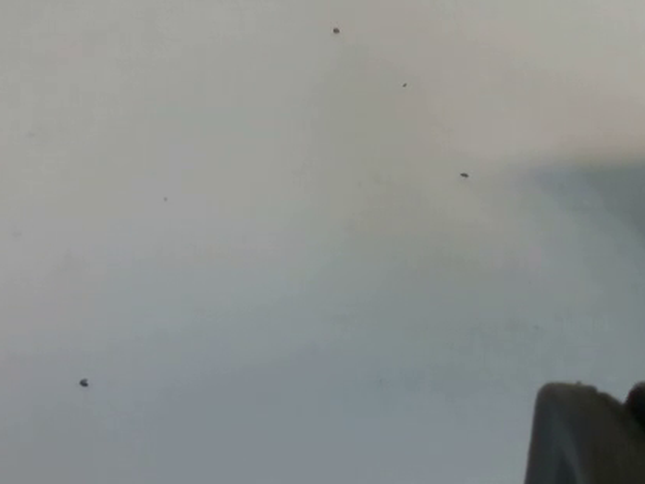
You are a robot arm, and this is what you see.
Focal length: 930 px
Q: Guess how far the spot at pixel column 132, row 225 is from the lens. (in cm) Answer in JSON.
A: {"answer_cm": 30.9}
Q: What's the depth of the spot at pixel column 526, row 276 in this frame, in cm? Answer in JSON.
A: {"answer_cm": 29.2}
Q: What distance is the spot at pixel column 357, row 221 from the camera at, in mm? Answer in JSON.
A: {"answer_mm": 309}
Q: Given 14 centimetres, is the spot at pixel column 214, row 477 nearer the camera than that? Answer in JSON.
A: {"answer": false}
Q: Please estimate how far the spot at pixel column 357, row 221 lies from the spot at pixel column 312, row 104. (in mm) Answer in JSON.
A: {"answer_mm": 65}
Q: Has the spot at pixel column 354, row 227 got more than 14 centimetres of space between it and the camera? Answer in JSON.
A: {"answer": true}
